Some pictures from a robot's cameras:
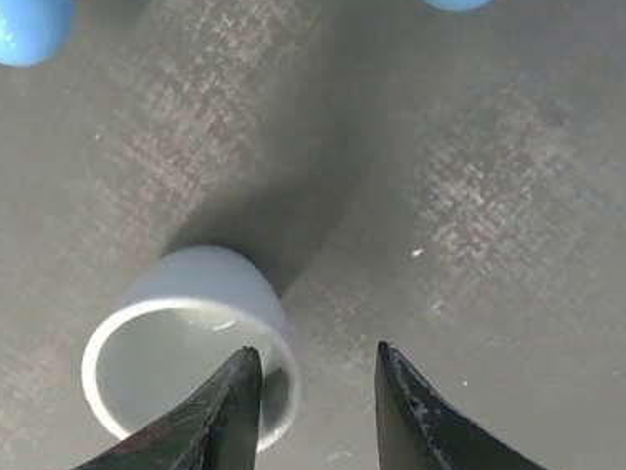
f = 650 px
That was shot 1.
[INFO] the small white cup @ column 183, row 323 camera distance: 0.16 m
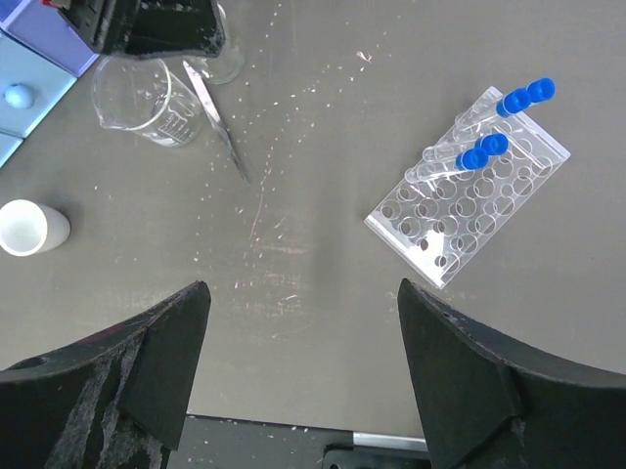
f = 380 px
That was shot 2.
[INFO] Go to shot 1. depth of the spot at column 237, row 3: 0.15 m
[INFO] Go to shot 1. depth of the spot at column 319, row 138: 0.16 m
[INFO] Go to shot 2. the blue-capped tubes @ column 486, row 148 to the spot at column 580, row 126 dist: 0.13 m
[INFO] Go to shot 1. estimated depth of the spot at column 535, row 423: 0.18 m
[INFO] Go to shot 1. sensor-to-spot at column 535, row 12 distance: 0.14 m
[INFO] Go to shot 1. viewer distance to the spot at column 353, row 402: 0.18 m
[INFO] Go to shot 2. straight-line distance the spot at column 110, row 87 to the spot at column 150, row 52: 0.14 m
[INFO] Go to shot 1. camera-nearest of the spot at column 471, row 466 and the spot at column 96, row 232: the spot at column 471, row 466
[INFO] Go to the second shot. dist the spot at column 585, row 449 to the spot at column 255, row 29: 0.35 m
